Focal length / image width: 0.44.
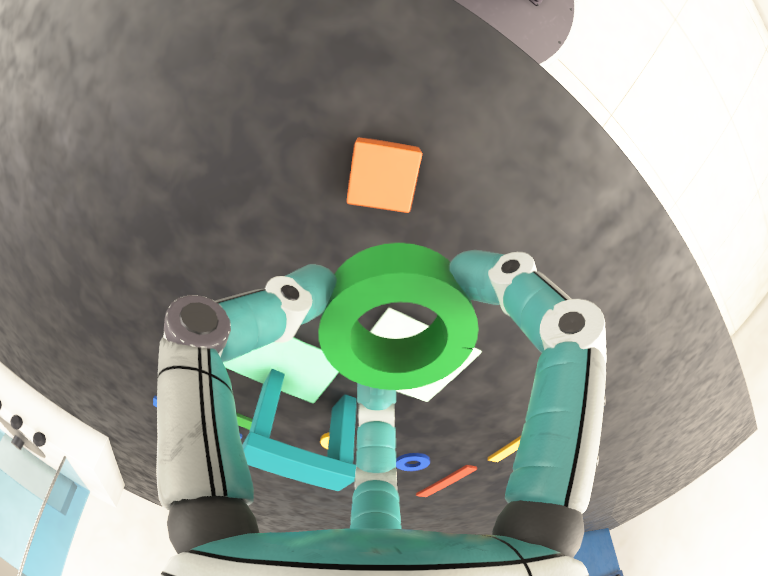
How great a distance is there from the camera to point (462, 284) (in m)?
0.10

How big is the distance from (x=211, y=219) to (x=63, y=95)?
0.25 m

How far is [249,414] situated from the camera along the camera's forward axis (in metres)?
0.50

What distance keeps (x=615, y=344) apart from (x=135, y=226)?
66.5cm

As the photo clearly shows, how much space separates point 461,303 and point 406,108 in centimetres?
22.1

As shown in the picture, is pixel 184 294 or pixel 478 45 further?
pixel 184 294

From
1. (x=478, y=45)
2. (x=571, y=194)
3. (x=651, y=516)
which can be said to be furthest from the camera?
(x=651, y=516)

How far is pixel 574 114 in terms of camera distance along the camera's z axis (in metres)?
0.25

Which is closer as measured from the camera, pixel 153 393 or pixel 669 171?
pixel 153 393

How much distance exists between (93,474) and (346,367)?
1.01 m

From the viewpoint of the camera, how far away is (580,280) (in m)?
0.36

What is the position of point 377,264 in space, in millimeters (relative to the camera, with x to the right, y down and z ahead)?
(-2, -7, 98)

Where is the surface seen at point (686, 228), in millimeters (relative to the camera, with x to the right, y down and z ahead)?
(1533, -302, 1201)

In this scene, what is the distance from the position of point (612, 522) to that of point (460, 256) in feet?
7.70

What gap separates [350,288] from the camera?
0.314 feet

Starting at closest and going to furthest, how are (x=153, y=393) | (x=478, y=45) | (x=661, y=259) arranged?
(x=478, y=45), (x=661, y=259), (x=153, y=393)

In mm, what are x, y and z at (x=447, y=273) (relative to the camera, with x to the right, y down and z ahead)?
(19, -4, 101)

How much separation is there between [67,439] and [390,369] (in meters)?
1.00

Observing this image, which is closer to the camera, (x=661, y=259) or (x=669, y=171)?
(x=661, y=259)

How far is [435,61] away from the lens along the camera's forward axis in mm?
232

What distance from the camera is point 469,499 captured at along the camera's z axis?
746mm

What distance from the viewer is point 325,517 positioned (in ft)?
2.71

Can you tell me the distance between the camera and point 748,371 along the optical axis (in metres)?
1.45
